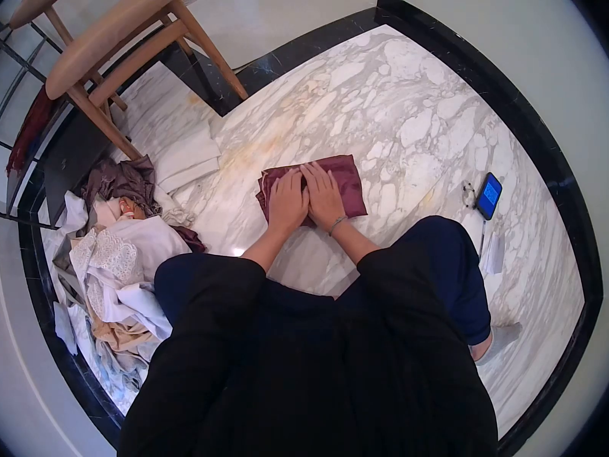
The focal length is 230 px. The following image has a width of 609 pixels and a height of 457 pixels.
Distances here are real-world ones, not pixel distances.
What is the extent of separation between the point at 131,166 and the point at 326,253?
62.9 centimetres

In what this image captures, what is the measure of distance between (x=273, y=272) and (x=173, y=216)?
31.8 cm

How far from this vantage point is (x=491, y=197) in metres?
0.580

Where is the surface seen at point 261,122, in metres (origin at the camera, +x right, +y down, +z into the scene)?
(-0.127, -0.323, 0.651)

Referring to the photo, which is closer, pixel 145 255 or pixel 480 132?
pixel 145 255

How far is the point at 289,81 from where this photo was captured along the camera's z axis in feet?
2.200

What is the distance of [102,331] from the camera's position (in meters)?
0.437

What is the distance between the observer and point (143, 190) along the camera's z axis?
0.546 metres

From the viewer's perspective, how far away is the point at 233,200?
615 mm

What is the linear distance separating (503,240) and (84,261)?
1.199 metres

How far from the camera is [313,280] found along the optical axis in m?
0.585

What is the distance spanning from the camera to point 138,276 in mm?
405

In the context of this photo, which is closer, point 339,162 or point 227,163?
point 339,162

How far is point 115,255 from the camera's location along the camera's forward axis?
14.78 inches

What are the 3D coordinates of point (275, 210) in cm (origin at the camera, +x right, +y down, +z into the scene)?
(-6.1, -3.9, 49.6)

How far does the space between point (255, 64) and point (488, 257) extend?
1034 mm

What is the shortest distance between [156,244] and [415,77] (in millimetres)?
1000

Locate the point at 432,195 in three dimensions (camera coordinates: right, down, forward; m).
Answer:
(0.380, -0.095, 0.610)

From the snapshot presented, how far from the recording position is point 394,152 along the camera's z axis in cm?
63.1

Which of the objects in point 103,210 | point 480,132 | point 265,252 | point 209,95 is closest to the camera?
point 265,252

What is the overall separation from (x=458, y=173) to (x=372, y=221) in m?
0.352

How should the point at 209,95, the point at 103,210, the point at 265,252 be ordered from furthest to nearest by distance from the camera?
the point at 209,95 → the point at 103,210 → the point at 265,252

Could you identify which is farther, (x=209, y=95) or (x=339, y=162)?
(x=209, y=95)
